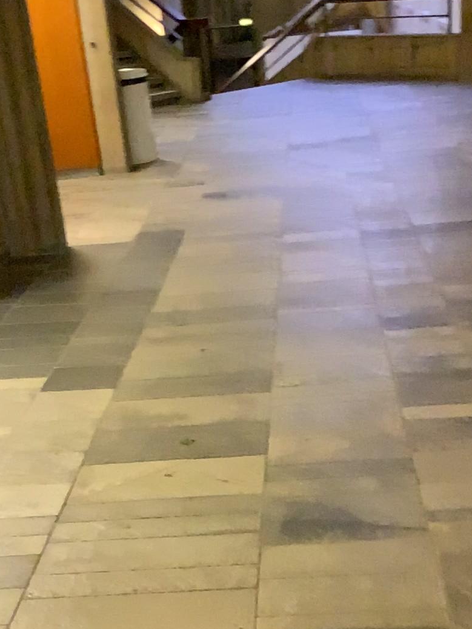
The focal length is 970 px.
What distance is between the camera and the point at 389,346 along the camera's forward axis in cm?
380

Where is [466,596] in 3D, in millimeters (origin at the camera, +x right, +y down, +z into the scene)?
(550, 671, 2251)

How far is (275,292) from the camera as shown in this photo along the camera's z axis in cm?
460

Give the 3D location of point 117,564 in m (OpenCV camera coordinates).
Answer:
(-0.31, 0.66, 2.52)

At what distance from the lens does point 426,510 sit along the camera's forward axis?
263 centimetres

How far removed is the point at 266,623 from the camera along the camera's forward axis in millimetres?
2227

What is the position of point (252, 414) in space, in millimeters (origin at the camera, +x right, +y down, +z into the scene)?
(60, 347, 3329)

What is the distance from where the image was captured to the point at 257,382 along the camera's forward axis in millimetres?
3590

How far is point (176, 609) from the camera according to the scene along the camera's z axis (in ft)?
7.58

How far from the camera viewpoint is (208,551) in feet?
8.35

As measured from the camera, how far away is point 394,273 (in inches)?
184

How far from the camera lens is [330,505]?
8.88 ft
